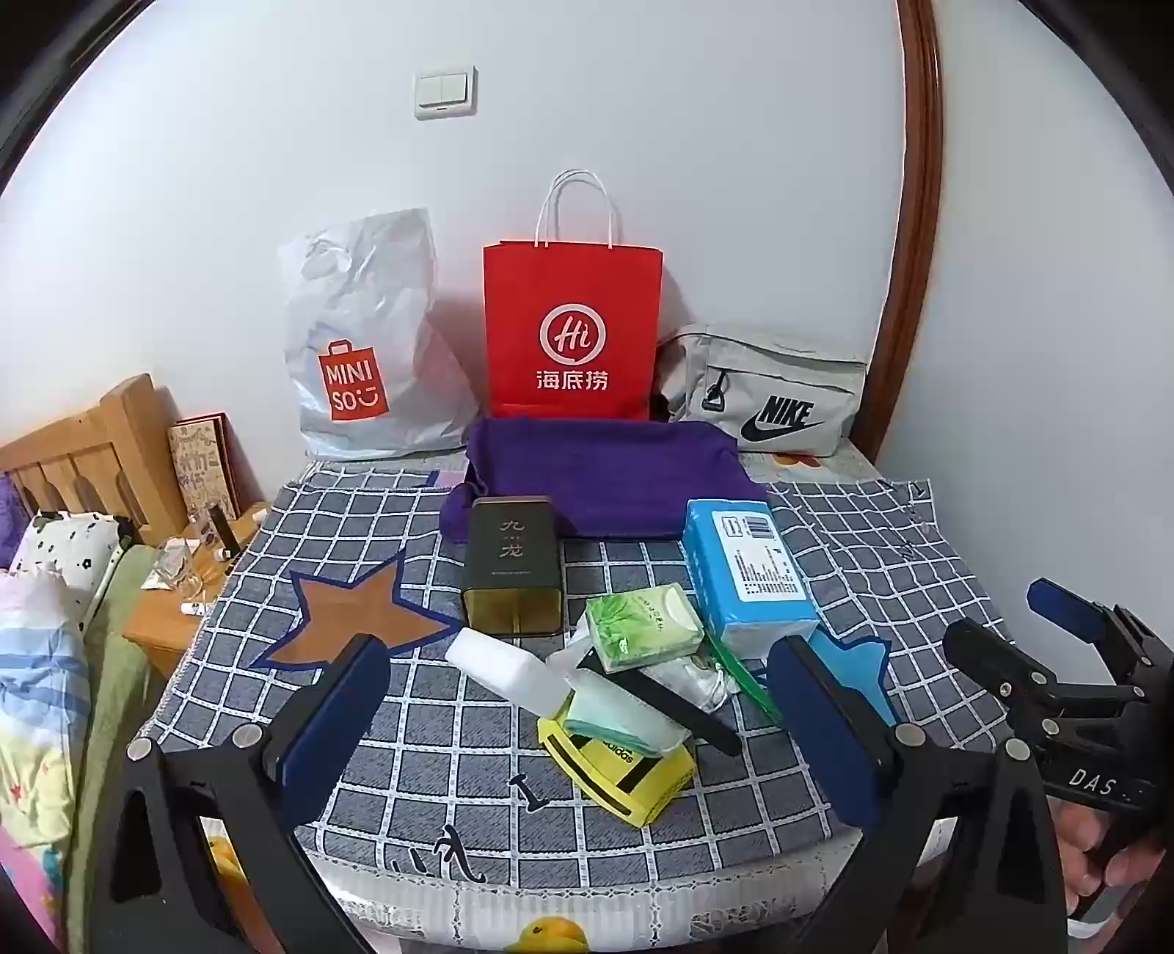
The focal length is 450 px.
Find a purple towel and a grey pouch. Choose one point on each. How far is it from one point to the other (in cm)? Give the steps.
Purple towel: at (613, 478), depth ≈ 56.6 cm
Grey pouch: at (780, 392), depth ≈ 59.8 cm
Offset in the image plane ≈ 28.3 cm
Depth offset = 59.8 - 56.6 = 3.2 cm
Straight-line distance = √(offset in the image plane² + depth offset²) = √(28.3² + 3.2²) = 28.5 cm
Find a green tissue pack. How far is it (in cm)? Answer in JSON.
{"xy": [637, 627], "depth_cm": 30.1}
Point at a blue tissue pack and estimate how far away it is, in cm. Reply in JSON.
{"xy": [752, 588], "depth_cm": 35.0}
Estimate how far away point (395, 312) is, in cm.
44.8
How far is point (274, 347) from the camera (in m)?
0.61
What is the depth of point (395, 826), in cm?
22.4
